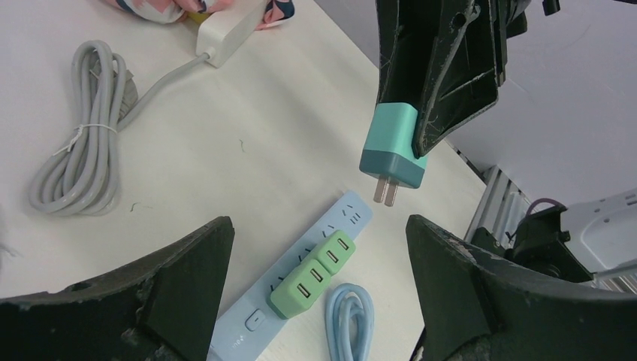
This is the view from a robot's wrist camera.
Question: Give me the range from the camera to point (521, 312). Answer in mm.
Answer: Around 63 millimetres.

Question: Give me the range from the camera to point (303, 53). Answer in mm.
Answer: Around 532 millimetres.

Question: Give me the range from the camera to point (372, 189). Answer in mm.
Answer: Around 459 millimetres.

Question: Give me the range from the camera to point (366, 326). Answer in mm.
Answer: Around 323 millimetres.

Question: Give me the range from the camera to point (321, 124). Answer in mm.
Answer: Around 471 millimetres.

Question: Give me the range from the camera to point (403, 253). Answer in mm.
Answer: Around 428 millimetres.

